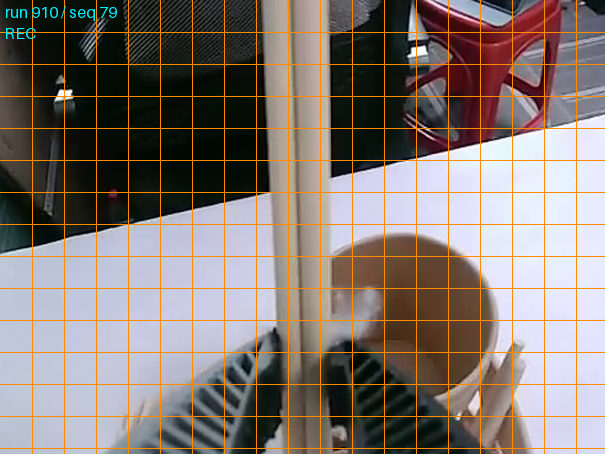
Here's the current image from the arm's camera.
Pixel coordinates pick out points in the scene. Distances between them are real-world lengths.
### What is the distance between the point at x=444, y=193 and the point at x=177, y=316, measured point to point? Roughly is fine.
around 22 centimetres

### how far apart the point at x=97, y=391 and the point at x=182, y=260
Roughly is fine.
around 11 centimetres

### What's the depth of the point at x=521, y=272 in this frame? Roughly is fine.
around 41 centimetres

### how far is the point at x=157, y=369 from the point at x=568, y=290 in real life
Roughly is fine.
around 29 centimetres

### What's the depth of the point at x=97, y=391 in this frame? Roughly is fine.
around 40 centimetres

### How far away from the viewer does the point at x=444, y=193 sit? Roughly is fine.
around 46 centimetres

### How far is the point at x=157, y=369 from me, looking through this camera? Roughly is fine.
around 40 centimetres

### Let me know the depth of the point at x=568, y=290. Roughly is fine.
around 40 centimetres

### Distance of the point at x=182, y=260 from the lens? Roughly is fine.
around 45 centimetres

